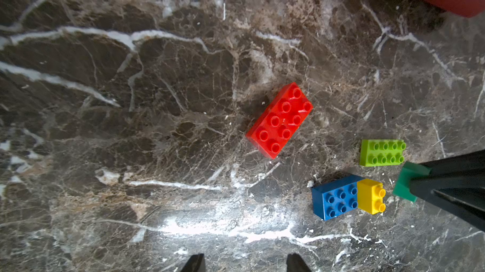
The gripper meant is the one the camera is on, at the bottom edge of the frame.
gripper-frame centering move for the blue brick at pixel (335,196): 10 centimetres right; 4 centimetres down
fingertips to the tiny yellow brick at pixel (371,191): 17 centimetres
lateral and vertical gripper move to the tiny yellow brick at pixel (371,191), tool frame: 14 centimetres right; 3 centimetres down
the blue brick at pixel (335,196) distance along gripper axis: 10 centimetres
